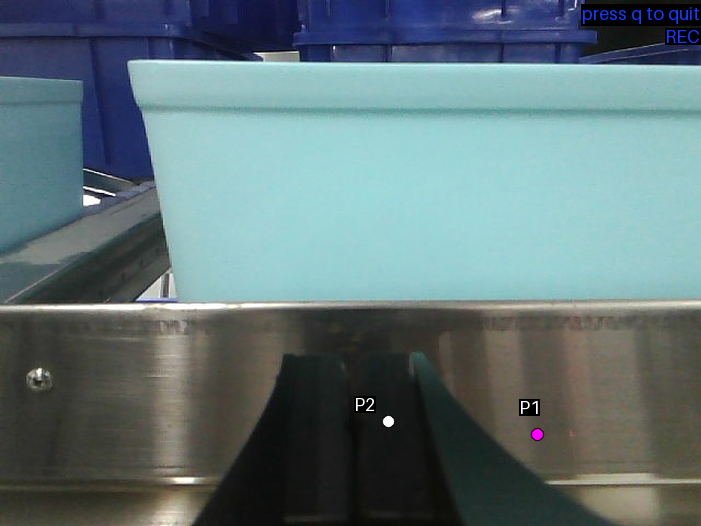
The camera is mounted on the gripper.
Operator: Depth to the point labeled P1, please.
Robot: 22.0 centimetres
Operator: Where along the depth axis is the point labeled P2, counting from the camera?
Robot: 9.1 centimetres
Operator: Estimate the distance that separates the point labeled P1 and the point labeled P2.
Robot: 15.4 centimetres
